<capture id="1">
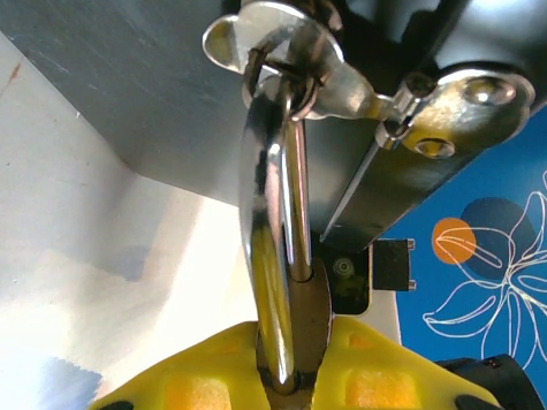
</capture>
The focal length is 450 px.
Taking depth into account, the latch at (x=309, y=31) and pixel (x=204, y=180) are 11 cm apart.
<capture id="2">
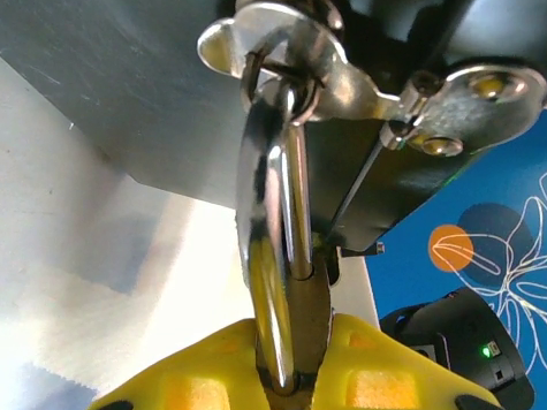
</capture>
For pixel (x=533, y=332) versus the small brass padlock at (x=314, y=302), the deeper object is pixel (x=533, y=332).
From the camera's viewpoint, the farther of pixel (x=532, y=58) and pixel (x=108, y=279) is pixel (x=108, y=279).
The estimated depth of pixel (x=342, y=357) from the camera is 8 cm.
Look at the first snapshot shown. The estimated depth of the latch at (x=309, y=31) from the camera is 6 cm.
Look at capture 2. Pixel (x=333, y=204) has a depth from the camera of 13 cm.
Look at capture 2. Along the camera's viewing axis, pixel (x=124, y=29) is 7 cm out.
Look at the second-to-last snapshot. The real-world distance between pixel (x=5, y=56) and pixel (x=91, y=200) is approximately 6 cm.
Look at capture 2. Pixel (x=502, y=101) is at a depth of 6 cm.
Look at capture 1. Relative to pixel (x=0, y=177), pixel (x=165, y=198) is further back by 11 cm.
